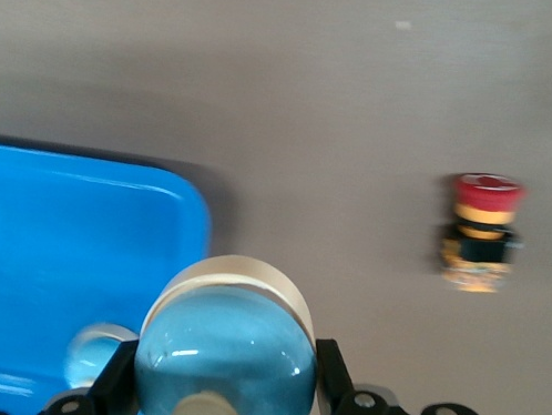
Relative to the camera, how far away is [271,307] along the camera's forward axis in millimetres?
130

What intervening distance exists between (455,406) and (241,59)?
0.777 feet

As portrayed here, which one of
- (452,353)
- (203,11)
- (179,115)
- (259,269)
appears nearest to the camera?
(259,269)

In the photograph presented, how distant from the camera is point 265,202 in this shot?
314 millimetres

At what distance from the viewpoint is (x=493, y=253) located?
29.4cm

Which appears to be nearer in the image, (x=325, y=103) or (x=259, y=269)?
(x=259, y=269)

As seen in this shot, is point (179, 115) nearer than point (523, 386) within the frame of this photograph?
Yes

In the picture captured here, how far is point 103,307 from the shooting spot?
0.34 metres

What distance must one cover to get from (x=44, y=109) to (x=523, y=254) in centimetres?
36.4

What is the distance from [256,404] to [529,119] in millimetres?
268

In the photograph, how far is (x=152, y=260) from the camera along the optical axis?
328mm

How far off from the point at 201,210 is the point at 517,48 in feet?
0.75

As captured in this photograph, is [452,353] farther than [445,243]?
Yes

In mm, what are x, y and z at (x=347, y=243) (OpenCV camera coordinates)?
(53, 27, 324)

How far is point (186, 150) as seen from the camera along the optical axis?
30.2cm

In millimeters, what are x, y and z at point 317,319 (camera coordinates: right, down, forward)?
(33, 89, 347)

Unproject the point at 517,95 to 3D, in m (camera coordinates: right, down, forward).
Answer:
(0.158, -0.073, 0.286)

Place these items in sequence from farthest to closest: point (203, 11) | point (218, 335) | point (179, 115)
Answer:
1. point (179, 115)
2. point (203, 11)
3. point (218, 335)

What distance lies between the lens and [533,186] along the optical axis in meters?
0.31

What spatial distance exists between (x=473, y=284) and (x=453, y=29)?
6.70 inches

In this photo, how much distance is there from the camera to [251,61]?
0.28 m

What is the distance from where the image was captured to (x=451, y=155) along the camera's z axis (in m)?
0.30

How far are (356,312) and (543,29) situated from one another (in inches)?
9.13
